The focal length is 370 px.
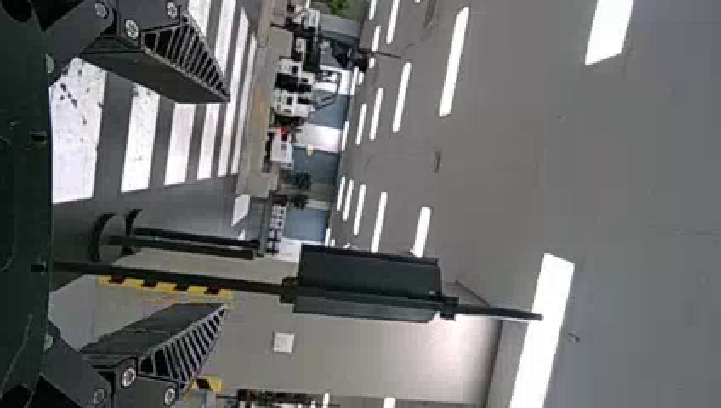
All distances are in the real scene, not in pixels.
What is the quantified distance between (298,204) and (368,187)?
4106 millimetres

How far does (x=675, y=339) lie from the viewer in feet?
4.798

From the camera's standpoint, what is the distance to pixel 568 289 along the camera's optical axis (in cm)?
205.1

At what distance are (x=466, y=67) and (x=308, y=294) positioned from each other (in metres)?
3.208

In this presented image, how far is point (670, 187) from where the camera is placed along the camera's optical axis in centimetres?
157.9

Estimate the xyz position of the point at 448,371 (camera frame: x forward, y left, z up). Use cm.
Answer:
(256.4, -60.7, -118.8)

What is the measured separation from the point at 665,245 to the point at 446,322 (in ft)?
4.498

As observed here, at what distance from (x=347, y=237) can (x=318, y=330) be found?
6790mm

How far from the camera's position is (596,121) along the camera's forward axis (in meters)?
2.047

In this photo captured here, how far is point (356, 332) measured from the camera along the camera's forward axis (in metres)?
2.446

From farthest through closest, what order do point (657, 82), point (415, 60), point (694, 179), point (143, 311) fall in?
point (415, 60), point (143, 311), point (657, 82), point (694, 179)

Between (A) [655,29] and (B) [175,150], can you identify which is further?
(B) [175,150]

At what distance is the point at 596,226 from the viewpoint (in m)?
1.933

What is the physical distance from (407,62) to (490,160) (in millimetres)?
3792

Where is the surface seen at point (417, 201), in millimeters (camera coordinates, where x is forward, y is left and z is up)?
(4729, -719, 7)

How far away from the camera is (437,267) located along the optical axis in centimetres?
182.8

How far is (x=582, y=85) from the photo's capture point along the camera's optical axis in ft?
7.208

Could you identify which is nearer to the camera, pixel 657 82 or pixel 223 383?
pixel 657 82

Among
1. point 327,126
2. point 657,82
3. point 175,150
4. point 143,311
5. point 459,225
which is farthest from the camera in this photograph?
point 327,126

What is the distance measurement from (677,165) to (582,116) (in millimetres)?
694

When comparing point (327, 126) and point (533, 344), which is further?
point (327, 126)

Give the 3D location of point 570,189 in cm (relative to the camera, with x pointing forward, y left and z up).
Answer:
(215.8, -123.2, 7.4)

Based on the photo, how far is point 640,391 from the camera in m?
1.567
